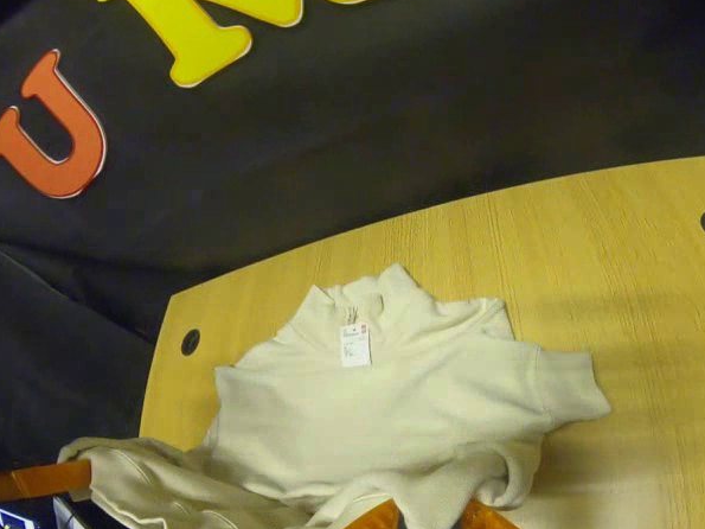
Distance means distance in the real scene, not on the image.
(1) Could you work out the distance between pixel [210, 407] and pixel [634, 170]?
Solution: Best guess: 764 mm.
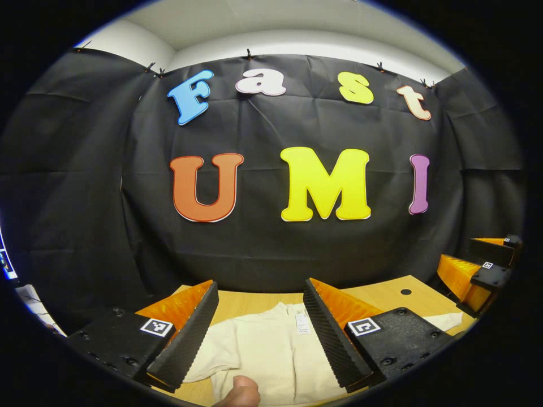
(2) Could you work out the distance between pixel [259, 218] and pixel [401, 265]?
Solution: Best guess: 705 mm.
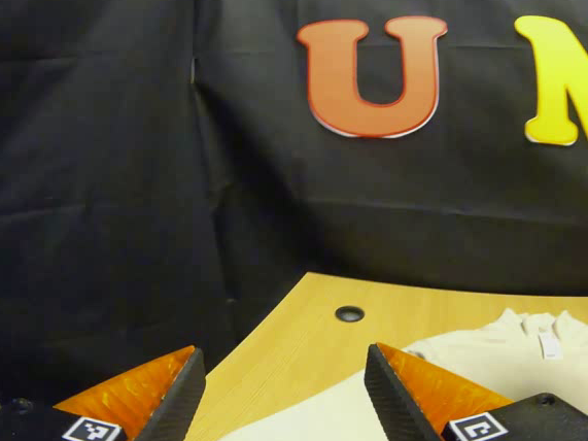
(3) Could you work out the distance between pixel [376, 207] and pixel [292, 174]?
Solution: Best guess: 192 mm.
